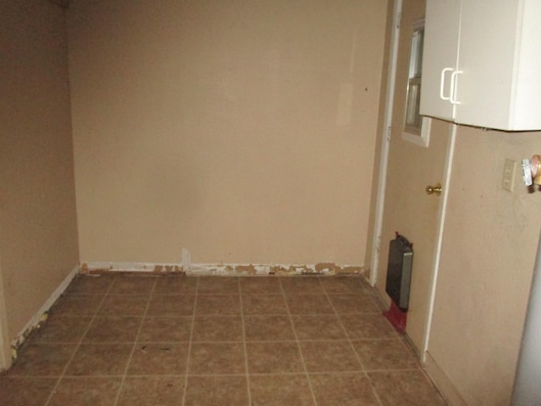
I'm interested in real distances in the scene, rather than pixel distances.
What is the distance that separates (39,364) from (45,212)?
92 centimetres

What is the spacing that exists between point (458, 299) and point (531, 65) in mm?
1113

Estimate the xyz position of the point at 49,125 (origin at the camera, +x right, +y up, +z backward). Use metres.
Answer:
(-1.38, 0.49, -2.70)

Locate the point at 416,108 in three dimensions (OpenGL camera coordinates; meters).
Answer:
(0.88, 0.57, -2.62)

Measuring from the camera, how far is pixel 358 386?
86.1 inches

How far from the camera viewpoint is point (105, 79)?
302 centimetres

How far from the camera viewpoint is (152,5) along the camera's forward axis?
293cm

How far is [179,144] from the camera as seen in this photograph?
10.4 ft

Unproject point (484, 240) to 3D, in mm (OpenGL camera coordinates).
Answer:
(887, -156, -1824)

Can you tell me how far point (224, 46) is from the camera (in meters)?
3.04

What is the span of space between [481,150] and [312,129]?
4.96ft

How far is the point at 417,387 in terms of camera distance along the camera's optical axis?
7.20 ft

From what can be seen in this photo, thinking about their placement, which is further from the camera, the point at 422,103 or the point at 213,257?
the point at 213,257

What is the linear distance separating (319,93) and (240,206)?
102 cm

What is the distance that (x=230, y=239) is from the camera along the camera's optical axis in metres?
3.36

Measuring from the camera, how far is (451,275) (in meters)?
2.08

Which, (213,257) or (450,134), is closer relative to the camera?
(450,134)

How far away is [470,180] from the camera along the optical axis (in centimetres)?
193

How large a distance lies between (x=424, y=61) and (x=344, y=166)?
1.42 meters

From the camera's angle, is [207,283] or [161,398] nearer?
[161,398]

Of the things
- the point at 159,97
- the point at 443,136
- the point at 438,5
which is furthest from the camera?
the point at 159,97

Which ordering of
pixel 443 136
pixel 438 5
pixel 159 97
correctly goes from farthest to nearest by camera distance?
pixel 159 97, pixel 443 136, pixel 438 5

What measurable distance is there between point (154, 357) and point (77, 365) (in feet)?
1.28
